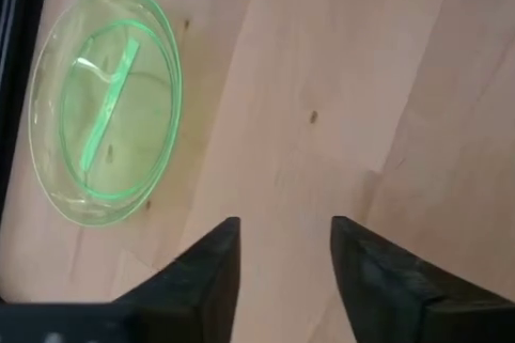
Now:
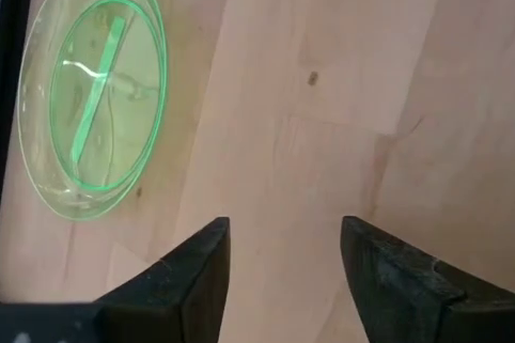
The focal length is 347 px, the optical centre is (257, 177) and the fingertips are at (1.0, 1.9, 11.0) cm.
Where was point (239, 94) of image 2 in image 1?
[247, 125]
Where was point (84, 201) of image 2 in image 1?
[95, 209]
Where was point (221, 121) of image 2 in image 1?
[229, 148]
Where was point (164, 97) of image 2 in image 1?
[175, 121]
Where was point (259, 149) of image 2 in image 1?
[263, 175]
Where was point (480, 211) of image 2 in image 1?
[449, 240]
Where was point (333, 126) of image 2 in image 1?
[329, 161]
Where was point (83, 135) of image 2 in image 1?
[93, 147]
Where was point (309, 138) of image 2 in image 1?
[307, 169]
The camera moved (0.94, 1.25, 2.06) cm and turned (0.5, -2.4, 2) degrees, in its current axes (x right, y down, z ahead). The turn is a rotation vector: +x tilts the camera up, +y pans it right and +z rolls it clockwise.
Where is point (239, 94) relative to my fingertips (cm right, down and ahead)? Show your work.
In image 1: (247, 125)
Lens distortion: small
With the camera's turn undone = (247, 125) rotated by (-0.5, 2.4, -2) degrees = (260, 128)
Disparity in y = 128 − 94 = 34 px
Pixels from centre = 128 − 177 = -49 px
Depth = (focal length × move down − pixels from centre × move ahead) / disparity = (347 × 1.25 − (-49) × 2.06) / 34 = (433.75 − (-100.94)) / 34 = 534.69 / 34 = 15.7 cm
Right of the camera = (x − centre x) × depth / focal length = (239 − 257) × 15.7 / 347 = -0.8 cm
Down from the camera = (y − centre y) × depth / focal length = (94 − 177) × 15.7 / 347 = -3.8 cm
From the fingertips = (right, down, depth) − fingertips = (-0.8, -3.8, 15.7) − (1.0, 1.9, 11.0) = (-1.8, -5.7, 4.7) cm
Would the fingertips close on that exact spot? no
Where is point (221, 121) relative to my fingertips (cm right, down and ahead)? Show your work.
In image 1: (229, 148)
Lens distortion: small
With the camera's turn undone = (229, 148) rotated by (-0.5, 2.4, -2) degrees = (243, 152)
Disparity in y = 152 − 121 = 31 px
Pixels from centre = 152 − 177 = -25 px
Depth = (focal length × move down − pixels from centre × move ahead) / disparity = (347 × 1.25 − (-25) × 2.06) / 31 = (433.75 − (-51.5)) / 31 = 485.25 / 31 = 15.7 cm
Right of the camera = (x − centre x) × depth / focal length = (221 − 257) × 15.7 / 347 = -1.6 cm
Down from the camera = (y − centre y) × depth / focal length = (121 − 177) × 15.7 / 347 = -2.5 cm
From the fingertips = (right, down, depth) − fingertips = (-1.6, -2.5, 15.7) − (1.0, 1.9, 11.0) = (-2.6, -4.4, 4.7) cm
Would the fingertips close on that exact spot? no
